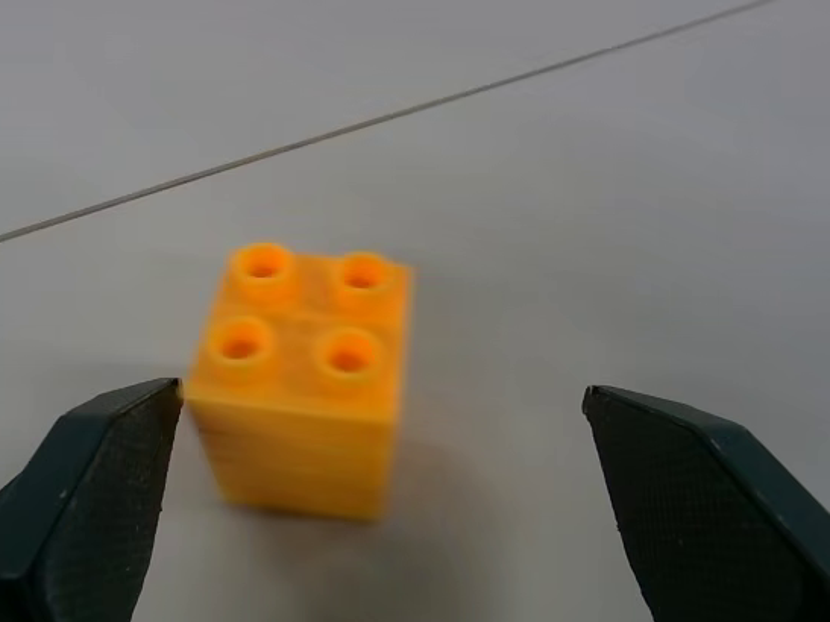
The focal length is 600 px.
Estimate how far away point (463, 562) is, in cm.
10.5
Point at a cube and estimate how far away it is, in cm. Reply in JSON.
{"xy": [307, 380], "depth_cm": 9.3}
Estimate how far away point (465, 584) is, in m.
0.10
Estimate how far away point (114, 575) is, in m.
0.07
